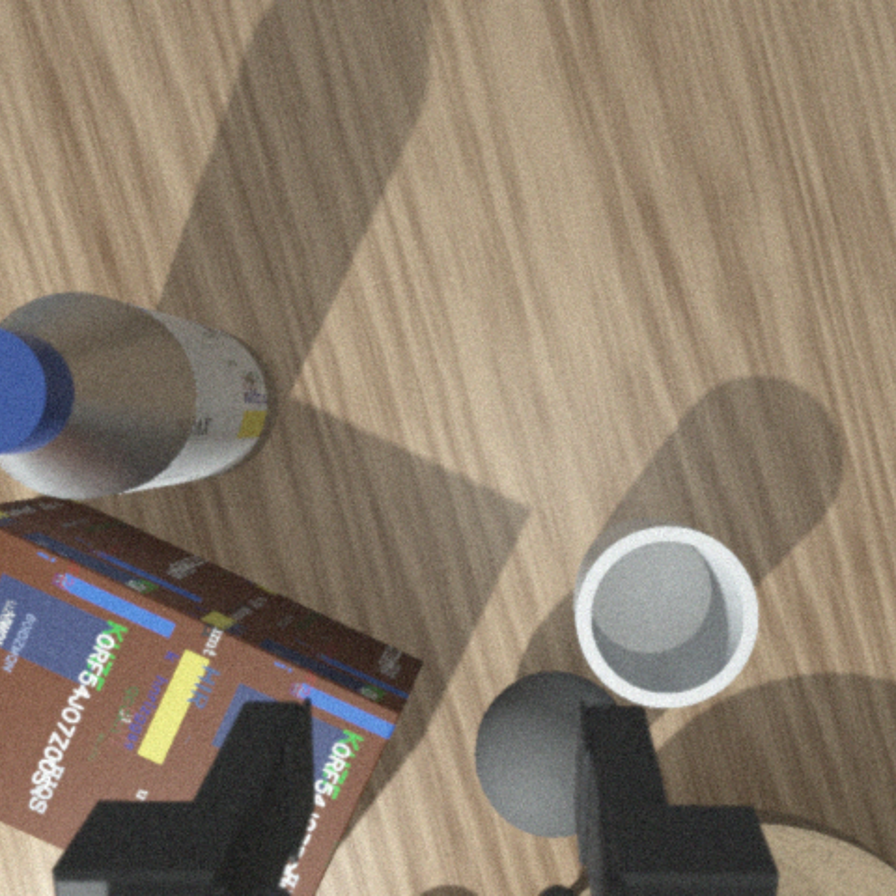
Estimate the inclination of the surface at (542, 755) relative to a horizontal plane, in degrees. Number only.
21
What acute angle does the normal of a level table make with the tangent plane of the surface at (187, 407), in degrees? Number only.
0
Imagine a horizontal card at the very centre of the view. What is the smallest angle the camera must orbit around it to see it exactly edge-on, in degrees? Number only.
85
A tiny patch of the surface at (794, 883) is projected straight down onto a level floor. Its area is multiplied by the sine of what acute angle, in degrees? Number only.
90
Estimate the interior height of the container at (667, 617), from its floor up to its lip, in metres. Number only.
0.05
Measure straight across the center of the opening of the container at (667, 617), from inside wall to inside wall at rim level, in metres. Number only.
0.05
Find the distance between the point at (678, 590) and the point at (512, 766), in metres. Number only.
0.09
